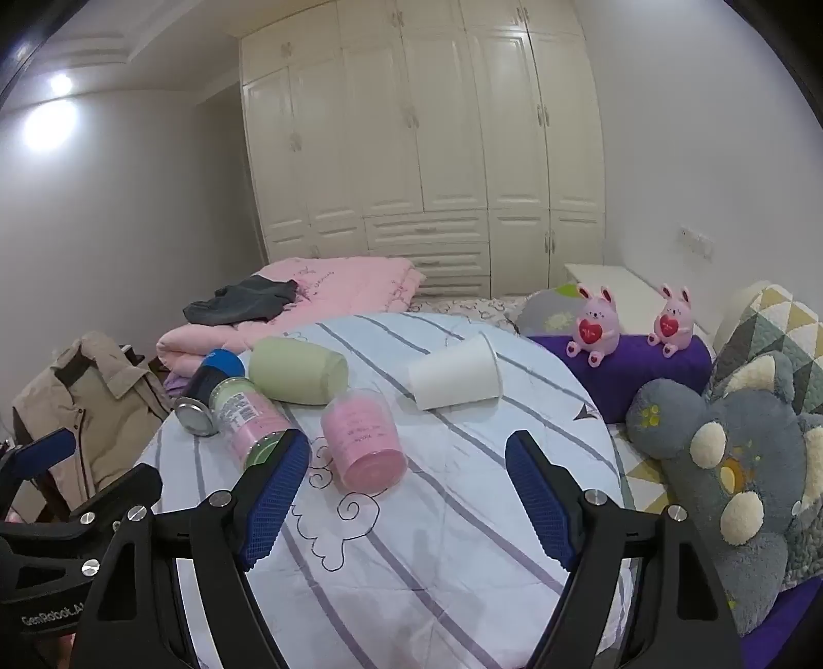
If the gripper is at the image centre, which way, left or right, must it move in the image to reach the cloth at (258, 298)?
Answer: left
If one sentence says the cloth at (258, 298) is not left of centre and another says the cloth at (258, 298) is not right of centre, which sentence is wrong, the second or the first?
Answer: the first
